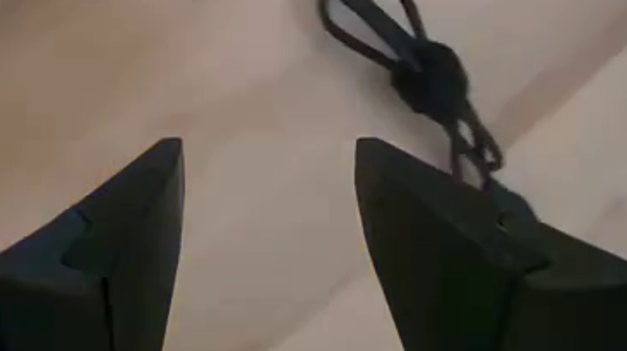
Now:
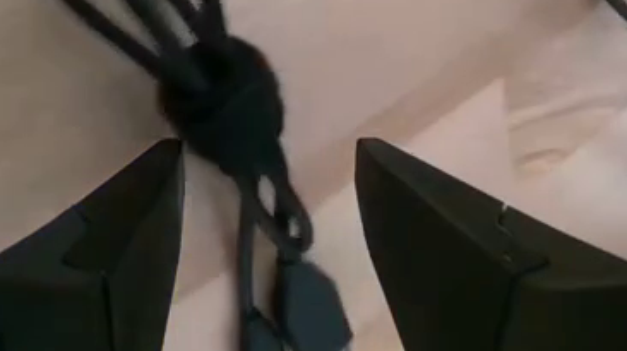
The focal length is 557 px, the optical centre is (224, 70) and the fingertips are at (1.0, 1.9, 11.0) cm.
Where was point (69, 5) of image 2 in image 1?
[337, 38]
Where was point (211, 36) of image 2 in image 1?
[416, 39]
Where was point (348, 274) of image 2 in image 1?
[538, 193]
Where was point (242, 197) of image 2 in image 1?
[449, 135]
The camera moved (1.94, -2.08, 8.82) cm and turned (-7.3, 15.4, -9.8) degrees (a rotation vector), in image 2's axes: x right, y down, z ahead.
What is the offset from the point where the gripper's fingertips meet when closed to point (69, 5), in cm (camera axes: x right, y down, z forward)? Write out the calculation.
Match in image 1: (337, 38)
Lens distortion: small
Corrected for the turn = (337, 38) rotated by (7.3, -15.4, 9.8) degrees = (197, -26)
Parallax in x = 197 - 69 = 128 px
Pixels from centre = 197 - 224 = -27 px
Depth = (focal length * move right - pixels from centre * move ahead) / parallax = (557 * 1.94 - (-27) * 8.82) / 128 = (1080.58 - (-238.14)) / 128 = 1318.72 / 128 = 10.3 cm
Right of the camera = (x - centre x) * depth / focal length = (69 - 224) * 10.3 / 557 = -2.9 cm
Down from the camera = (y - centre y) * depth / focal length = (5 - 70) * 10.3 / 557 = -1.2 cm
Offset = (right, down, depth) - fingertips = (-2.9, -1.2, 10.3) - (1.0, 1.9, 11.0) = (-3.9, -3.1, -0.7) cm
Between the fingers? no
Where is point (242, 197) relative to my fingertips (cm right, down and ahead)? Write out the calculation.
Match in image 1: (449, 135)
Lens distortion: small
Corrected for the turn = (449, 135) rotated by (7.3, -15.4, 9.8) degrees = (280, 84)
Parallax in y = 84 - 197 = -113 px
Pixels from centre = 84 - 70 = 14 px
Depth = (focal length * move down - pixels from centre * move ahead) / parallax = (557 * (-2.08) - 14 * 8.82) / (-113) = (-1158.56 - 123.48) / (-113) = -1282.04 / (-113) = 11.3 cm
Right of the camera = (x - centre x) * depth / focal length = (242 - 224) * 11.3 / 557 = 0.4 cm
Down from the camera = (y - centre y) * depth / focal length = (197 - 70) * 11.3 / 557 = 2.6 cm
Offset = (right, down, depth) - fingertips = (0.4, 2.6, 11.3) - (1.0, 1.9, 11.0) = (-0.6, 0.7, 0.3) cm
Between the fingers? yes
